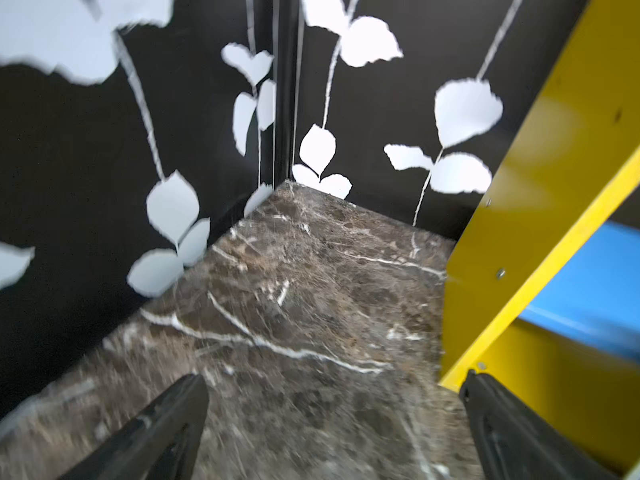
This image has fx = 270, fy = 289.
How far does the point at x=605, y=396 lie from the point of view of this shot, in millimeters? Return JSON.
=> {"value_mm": 299}
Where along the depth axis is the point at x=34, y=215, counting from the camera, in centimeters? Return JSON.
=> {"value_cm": 23.7}
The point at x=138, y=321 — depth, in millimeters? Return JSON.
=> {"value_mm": 308}
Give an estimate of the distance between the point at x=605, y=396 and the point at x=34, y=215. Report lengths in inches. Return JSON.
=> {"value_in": 23.8}
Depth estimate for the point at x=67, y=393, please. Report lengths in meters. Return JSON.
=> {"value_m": 0.254}
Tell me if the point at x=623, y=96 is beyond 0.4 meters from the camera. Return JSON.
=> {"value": false}
